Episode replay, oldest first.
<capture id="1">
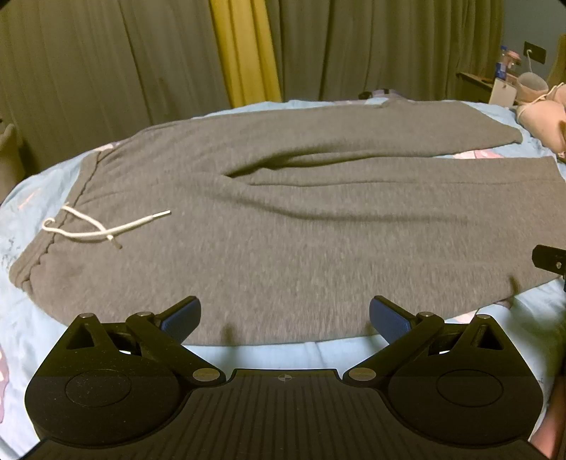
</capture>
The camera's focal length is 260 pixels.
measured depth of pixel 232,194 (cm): 29.5
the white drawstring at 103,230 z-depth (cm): 27.3
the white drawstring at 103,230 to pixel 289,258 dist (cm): 23.4
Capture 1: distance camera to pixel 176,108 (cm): 105.1
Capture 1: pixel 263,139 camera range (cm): 38.7
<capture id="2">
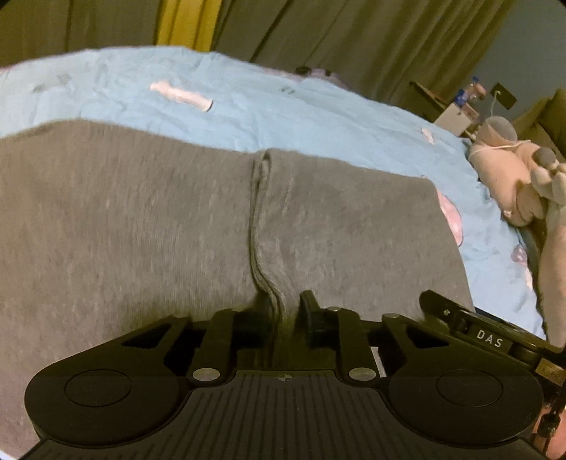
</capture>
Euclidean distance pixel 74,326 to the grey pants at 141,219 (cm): 8.1
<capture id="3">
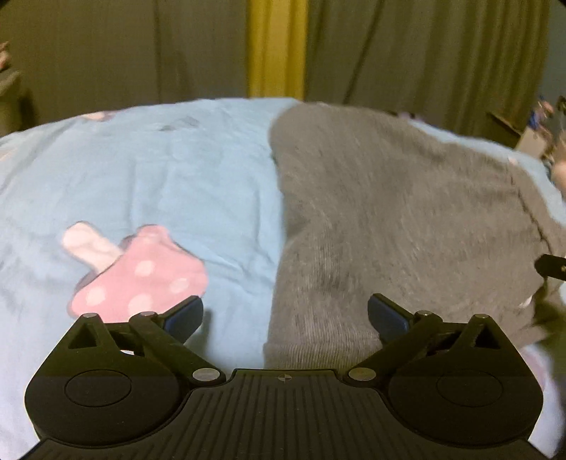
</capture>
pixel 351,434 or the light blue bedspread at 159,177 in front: pixel 351,434
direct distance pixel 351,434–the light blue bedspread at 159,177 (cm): 28.7
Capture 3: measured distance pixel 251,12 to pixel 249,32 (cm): 8.7
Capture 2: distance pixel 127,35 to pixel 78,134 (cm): 90.5
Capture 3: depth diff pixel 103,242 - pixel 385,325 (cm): 7.8
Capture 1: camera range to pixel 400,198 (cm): 29.2
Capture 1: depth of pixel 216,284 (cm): 22.9
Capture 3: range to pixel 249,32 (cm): 78.3
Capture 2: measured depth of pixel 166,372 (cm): 5.8
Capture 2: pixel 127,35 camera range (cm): 62.4
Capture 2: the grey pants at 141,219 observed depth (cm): 15.3
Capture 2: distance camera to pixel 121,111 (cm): 21.6
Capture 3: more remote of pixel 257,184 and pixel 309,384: pixel 257,184
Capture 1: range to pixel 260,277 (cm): 23.2
